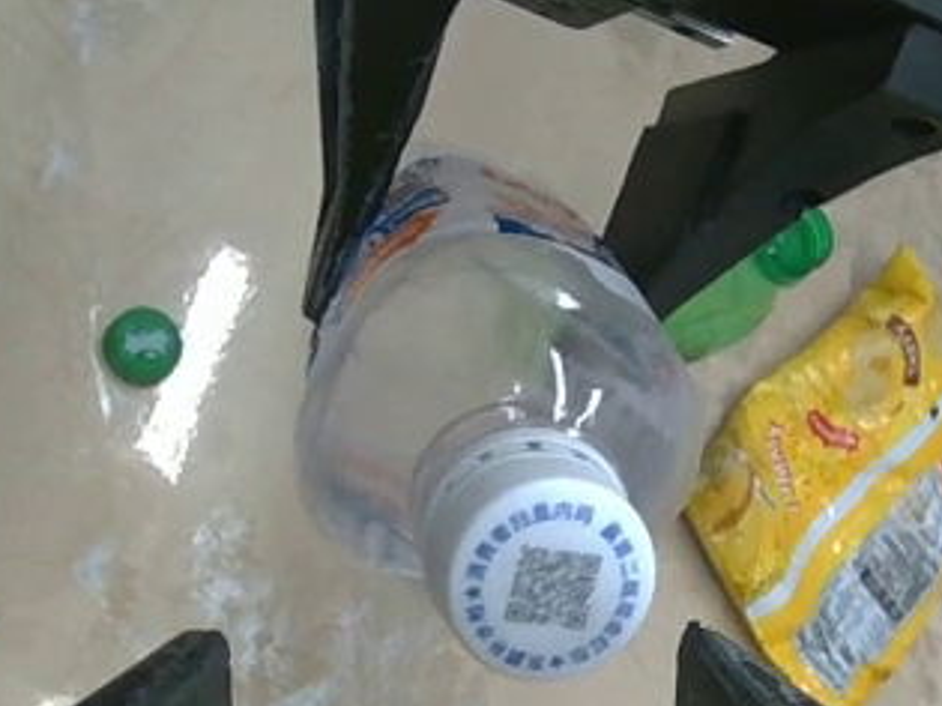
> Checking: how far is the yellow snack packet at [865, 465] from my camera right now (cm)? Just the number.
64
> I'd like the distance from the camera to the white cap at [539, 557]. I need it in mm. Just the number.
154
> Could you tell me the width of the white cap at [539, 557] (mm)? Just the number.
29
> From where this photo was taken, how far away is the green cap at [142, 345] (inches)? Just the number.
18
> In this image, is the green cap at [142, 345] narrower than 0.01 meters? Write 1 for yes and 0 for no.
0
